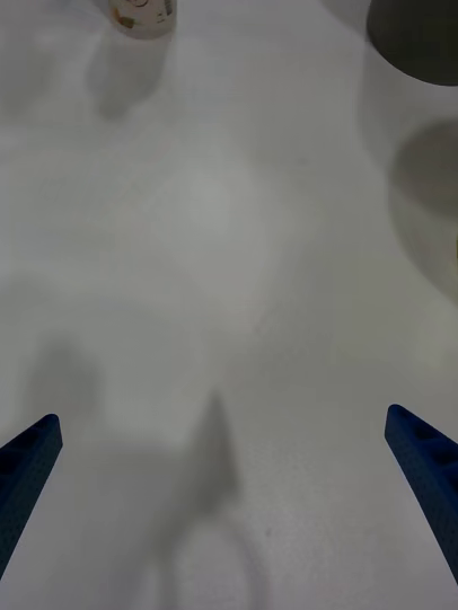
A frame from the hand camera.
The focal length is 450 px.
Q: Range to the point near 440,0?
A: 40.8 cm from the camera.
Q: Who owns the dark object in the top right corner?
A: The photo doesn't show who owns it, so I can't tell.
Q: From the camera's point of view, is point 41,386 more than 55 cm away?
A: No
Q: What is the Euclidean distance between point 228,447 and the point near 440,0?
A: Roughly 44.2 cm in a straight line.
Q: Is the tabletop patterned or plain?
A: It is plain, with only shadows and soft reflections across it.
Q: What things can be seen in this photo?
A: A pale surface, a whitish object with colored markings, a dark rounded object, a bit of something at the right edge, and two blue gripper fingers.
